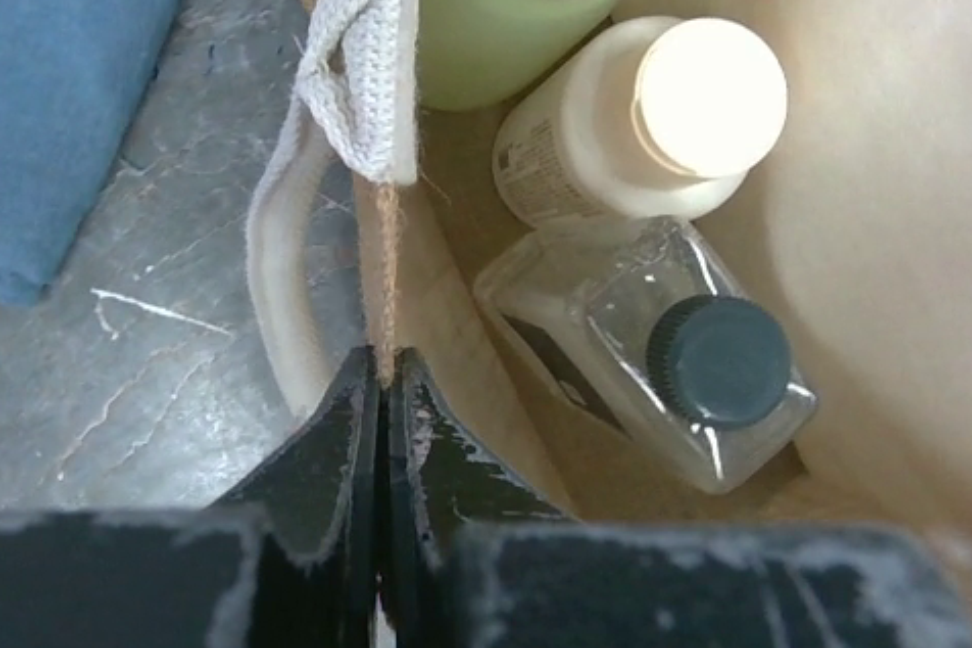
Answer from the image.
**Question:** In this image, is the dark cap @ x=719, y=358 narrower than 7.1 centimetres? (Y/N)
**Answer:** Y

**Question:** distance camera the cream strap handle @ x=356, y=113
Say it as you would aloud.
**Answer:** eleven centimetres

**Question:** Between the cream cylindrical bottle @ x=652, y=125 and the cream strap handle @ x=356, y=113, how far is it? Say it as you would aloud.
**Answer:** thirteen centimetres

